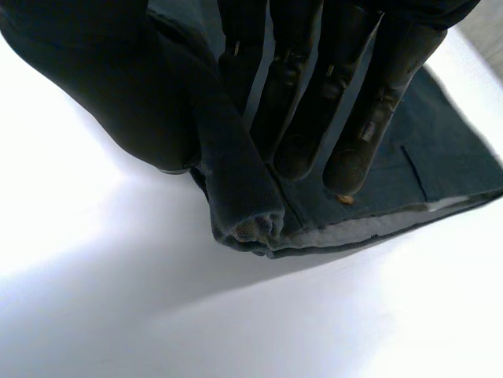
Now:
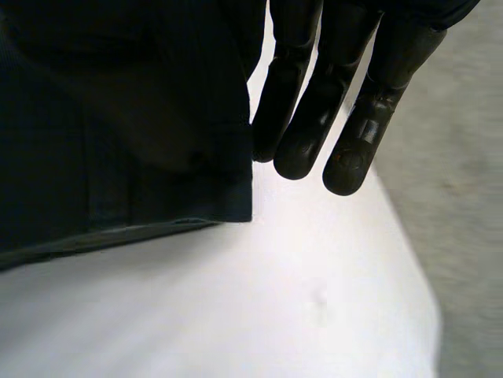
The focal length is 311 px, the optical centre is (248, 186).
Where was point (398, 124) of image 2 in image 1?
out of view
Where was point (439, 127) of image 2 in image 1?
out of view
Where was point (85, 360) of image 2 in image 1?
out of view
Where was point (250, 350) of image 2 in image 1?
out of view
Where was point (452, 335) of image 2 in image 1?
out of view
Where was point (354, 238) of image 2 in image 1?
out of view
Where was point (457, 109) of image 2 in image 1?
out of view
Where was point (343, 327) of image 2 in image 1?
out of view
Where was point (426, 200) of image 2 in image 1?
out of view
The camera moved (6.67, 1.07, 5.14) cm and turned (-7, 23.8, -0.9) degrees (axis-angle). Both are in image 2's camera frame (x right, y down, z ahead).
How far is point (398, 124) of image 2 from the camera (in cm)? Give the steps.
In image 1: out of view, so can't triangulate
Estimated depth ≈ 59.4 cm
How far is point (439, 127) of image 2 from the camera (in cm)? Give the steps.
In image 1: out of view, so can't triangulate
Estimated depth ≈ 55.6 cm
